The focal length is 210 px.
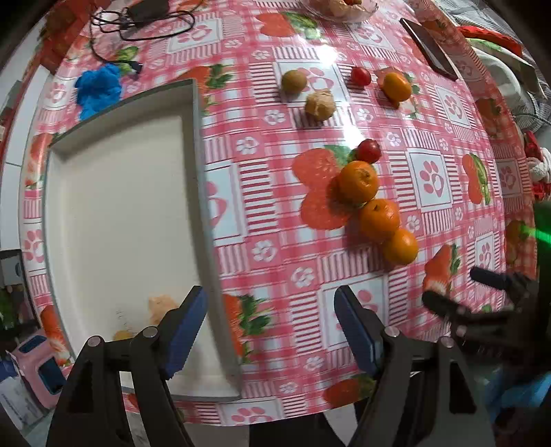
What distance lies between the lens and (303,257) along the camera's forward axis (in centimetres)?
20.4

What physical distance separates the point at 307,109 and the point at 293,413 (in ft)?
1.214

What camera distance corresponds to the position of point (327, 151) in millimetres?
206

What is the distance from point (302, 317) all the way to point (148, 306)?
0.539 feet

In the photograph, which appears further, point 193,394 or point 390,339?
point 193,394

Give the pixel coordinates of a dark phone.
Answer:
(429, 47)

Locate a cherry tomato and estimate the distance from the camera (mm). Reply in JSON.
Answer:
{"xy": [368, 151], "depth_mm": 197}

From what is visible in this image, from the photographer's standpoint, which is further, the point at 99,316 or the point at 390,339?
the point at 99,316

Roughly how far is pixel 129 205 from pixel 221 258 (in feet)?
0.388

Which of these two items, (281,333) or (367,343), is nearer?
(367,343)

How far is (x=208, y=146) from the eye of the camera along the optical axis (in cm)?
19.8

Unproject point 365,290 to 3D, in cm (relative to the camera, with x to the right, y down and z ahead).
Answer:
(10.3, 6.1, 20.8)

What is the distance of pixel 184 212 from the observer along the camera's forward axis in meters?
0.196

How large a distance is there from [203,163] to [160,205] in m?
0.061

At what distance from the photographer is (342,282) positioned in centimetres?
20.6

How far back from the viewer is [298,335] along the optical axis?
203 millimetres

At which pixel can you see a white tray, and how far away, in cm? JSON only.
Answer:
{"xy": [114, 213], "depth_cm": 19.0}

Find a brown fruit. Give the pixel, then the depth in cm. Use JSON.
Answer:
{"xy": [294, 80], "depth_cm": 19.0}

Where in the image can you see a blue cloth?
[98, 87]

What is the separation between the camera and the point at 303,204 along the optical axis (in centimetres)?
20.4

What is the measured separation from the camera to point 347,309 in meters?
0.093

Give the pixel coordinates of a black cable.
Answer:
[137,24]

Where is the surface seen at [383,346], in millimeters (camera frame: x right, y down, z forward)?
(45, 45, 68)
